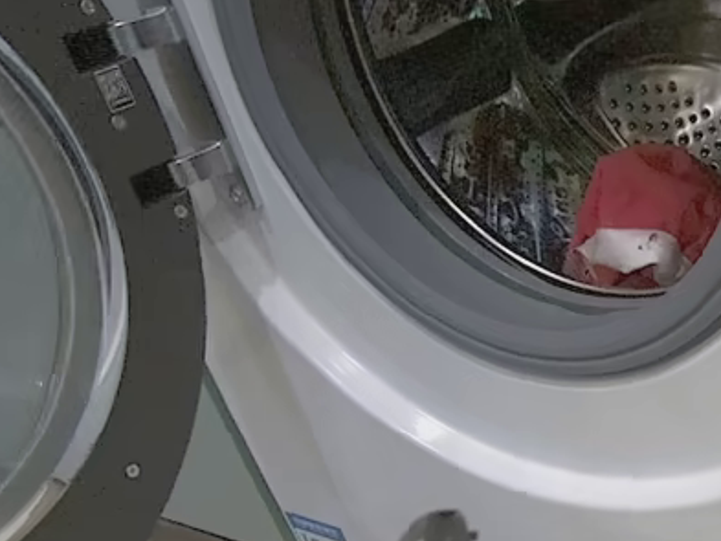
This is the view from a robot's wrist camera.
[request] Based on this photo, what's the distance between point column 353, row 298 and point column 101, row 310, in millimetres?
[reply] Roughly 138 millimetres in a straight line.
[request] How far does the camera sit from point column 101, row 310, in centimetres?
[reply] The depth is 57.1 centimetres.
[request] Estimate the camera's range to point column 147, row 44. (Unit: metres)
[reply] Its depth is about 0.561 metres.
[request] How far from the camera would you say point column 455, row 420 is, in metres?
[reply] Around 0.576 metres.
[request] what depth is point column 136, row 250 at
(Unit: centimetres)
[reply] About 57.5 centimetres.
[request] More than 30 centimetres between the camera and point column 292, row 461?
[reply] yes
